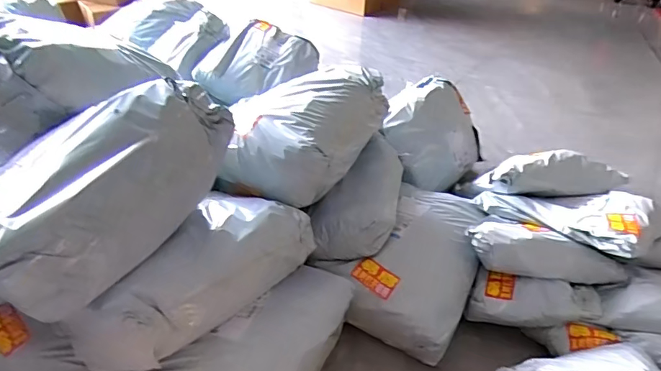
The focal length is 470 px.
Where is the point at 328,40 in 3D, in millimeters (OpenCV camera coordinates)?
(-9, -754, 2430)

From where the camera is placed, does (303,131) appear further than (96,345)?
Yes

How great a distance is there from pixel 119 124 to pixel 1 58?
0.267 metres

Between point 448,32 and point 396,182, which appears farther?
point 448,32

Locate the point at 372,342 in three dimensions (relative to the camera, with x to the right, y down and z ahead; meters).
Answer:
(0.083, 0.311, 0.924)

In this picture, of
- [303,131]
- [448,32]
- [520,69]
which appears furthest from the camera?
[448,32]

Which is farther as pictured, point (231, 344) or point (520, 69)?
point (520, 69)

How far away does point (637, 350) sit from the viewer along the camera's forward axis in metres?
0.819

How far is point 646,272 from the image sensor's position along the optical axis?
3.030 feet

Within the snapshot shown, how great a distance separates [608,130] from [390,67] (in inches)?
33.32

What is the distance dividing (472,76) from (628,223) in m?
1.193

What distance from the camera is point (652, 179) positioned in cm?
152.8

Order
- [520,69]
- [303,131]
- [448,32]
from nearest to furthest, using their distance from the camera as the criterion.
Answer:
[303,131]
[520,69]
[448,32]

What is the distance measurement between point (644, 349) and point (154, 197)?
86.5cm

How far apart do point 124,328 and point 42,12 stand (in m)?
1.321

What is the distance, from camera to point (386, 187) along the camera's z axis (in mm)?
951

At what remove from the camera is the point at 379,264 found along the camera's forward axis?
921 mm

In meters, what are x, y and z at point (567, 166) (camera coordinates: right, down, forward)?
(0.528, -0.043, 1.044)

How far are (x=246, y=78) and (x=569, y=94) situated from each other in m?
1.411

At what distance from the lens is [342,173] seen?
3.023 feet

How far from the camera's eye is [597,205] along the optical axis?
979mm

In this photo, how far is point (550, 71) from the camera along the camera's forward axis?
83.81 inches

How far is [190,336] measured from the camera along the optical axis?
68.2 cm
